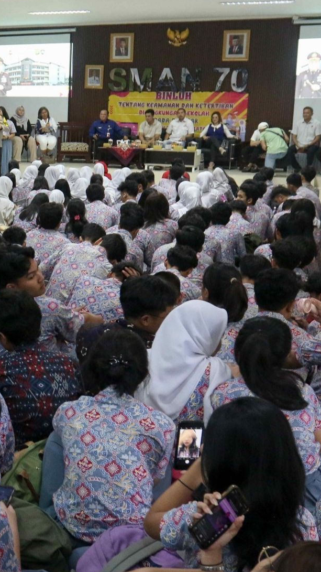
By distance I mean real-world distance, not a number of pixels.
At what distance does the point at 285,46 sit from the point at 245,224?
9.10 meters

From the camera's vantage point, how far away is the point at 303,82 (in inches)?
530

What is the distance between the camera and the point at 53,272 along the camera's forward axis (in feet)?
13.2

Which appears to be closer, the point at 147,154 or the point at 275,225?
the point at 275,225

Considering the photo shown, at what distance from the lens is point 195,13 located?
13.1 meters

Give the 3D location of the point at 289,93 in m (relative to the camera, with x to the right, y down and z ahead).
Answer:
(2.63, -3.90, 13.76)

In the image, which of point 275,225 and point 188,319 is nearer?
point 188,319

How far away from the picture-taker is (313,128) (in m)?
12.5

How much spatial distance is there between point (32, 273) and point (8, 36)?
553 inches

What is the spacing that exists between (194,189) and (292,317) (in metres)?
3.93

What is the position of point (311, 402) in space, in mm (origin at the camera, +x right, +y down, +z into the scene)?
(455, 351, 2042)

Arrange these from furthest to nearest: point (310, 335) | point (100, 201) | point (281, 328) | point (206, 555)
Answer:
point (100, 201) > point (310, 335) > point (281, 328) > point (206, 555)

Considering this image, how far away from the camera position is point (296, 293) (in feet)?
10.1

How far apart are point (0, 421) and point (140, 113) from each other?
13485 mm

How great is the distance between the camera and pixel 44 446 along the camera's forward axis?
81.3 inches

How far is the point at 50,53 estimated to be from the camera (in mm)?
15484

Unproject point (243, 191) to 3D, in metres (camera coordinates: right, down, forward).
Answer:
(0.77, -0.88, 6.27)

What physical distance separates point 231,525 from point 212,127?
12.5 meters

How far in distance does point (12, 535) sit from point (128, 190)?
17.8ft

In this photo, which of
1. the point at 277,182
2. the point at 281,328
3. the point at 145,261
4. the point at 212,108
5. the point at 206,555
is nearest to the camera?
the point at 206,555

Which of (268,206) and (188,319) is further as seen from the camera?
(268,206)

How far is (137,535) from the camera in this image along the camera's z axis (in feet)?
5.47

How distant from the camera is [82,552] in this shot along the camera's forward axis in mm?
1776
